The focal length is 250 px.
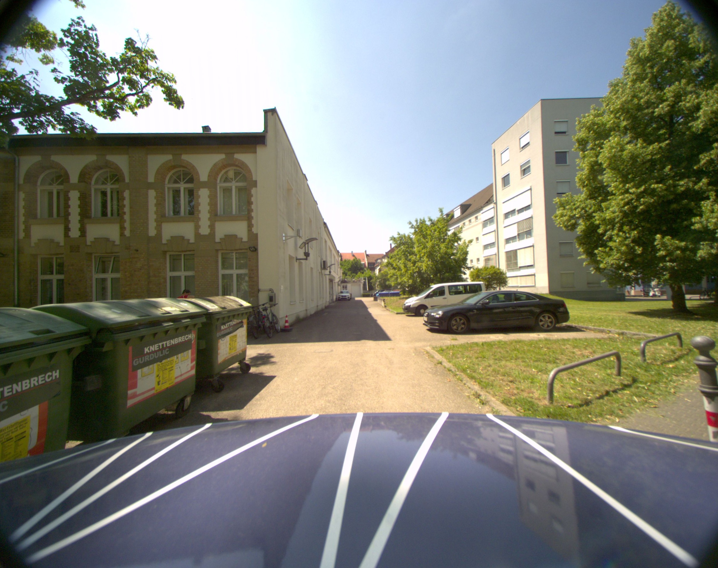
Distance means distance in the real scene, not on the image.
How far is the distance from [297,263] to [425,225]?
1793cm

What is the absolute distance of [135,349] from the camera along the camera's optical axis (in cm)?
240

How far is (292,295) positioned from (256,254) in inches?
128

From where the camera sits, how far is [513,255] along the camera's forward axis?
97.7 ft

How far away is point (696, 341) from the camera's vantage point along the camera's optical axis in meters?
6.51

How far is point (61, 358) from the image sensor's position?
1.94 meters

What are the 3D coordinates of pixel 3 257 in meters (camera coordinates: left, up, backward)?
(13.66, 1.10, -9.64)

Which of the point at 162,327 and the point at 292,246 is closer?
the point at 162,327

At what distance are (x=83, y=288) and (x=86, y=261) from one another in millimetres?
1062

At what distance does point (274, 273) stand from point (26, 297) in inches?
379

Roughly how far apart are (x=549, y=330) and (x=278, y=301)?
939 cm

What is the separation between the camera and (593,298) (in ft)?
82.0

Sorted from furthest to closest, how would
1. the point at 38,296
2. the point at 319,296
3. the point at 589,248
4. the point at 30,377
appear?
the point at 319,296 > the point at 589,248 > the point at 38,296 > the point at 30,377

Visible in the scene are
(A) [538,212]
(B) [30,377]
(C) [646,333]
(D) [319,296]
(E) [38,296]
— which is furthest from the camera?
(A) [538,212]

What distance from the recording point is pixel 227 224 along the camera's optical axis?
1004 centimetres

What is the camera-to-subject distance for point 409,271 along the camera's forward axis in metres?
21.5

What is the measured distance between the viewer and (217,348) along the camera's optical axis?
3.86 meters

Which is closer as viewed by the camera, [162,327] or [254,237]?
[162,327]

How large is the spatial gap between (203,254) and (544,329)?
1242 cm

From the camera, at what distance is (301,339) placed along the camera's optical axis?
28.2 ft

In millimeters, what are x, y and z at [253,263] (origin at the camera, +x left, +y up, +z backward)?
(4236, 910, -10010)

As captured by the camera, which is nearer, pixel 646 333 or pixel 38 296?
pixel 646 333

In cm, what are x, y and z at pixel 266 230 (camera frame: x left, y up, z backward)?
(368, 220, -985)
